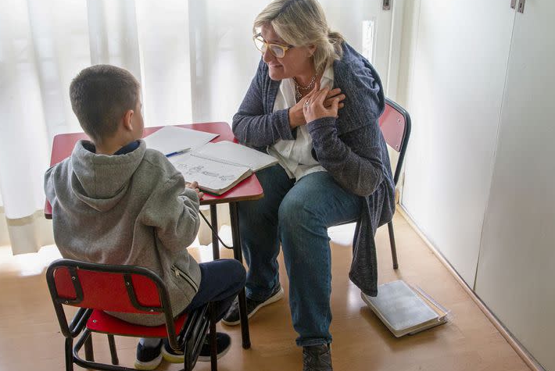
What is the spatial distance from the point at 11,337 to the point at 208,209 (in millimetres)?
970

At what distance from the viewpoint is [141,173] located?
1.29 m

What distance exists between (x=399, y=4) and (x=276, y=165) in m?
1.02

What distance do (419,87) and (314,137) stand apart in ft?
3.27

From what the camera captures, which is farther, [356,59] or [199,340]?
[356,59]

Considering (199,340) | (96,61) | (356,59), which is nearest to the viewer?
(199,340)

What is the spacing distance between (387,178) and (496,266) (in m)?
0.54

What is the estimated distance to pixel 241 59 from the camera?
7.85 ft

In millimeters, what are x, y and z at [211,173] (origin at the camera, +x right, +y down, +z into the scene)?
(-189, -34, 1654)

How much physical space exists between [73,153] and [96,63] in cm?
105

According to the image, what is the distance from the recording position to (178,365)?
6.16ft

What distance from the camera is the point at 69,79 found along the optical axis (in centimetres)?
228

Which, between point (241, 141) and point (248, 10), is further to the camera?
point (248, 10)

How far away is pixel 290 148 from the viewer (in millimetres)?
1940

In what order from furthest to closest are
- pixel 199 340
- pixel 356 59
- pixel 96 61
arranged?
1. pixel 96 61
2. pixel 356 59
3. pixel 199 340

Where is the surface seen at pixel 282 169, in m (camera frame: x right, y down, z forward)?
(0.02, -0.06, 2.02)

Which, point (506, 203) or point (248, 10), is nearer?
point (506, 203)

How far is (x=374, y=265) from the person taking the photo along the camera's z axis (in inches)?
75.6

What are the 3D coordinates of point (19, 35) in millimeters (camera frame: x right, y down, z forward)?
(-965, -561, 2149)

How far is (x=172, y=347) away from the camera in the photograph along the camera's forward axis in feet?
4.62

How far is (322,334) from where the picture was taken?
182cm

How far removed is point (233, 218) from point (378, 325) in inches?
28.0

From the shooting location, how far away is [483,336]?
79.1 inches
